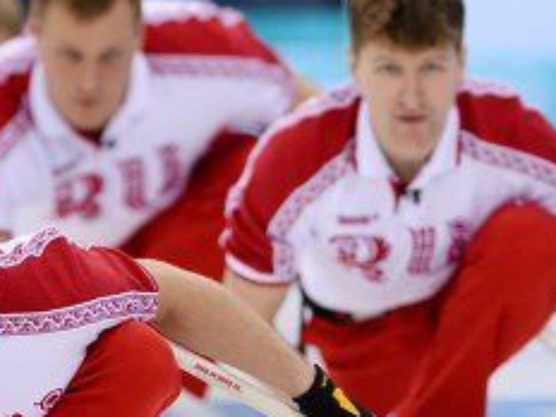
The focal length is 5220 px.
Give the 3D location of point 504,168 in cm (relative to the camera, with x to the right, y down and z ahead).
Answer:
(38, -7, 876)

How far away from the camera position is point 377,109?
27.9 feet

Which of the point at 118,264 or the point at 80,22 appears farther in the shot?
the point at 80,22

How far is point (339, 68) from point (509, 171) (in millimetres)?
14644

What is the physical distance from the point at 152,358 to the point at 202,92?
310 centimetres

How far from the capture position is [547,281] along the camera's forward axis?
28.7ft

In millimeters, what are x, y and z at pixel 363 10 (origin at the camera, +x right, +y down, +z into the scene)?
(137, -318, 8391)

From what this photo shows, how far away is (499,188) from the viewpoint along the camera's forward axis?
8.82 m

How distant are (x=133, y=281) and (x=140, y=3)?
2.44 metres

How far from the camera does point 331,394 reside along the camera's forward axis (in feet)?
24.4

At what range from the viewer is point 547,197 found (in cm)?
880

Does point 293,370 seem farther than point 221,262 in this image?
No

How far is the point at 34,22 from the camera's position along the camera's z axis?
969 centimetres

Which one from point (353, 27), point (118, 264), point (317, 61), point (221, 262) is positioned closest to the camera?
point (118, 264)

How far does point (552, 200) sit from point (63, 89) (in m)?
1.28

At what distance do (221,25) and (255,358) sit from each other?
3067 mm

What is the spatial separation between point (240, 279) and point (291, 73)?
5.51 feet

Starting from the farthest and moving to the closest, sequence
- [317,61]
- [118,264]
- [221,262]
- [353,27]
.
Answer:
[317,61], [221,262], [353,27], [118,264]

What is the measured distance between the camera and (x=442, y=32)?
8282mm

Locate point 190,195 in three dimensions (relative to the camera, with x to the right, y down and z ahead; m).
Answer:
(-0.18, -0.03, 10.46)

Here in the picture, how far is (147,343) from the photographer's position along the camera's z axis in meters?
7.20

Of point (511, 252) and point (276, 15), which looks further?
point (276, 15)

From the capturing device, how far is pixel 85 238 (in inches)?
409
